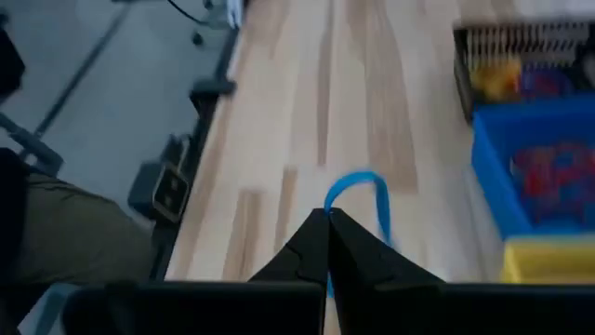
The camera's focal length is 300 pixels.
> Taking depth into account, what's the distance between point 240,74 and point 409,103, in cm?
22.4 cm
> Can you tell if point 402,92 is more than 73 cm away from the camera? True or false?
False
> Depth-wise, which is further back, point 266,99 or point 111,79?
Point 111,79
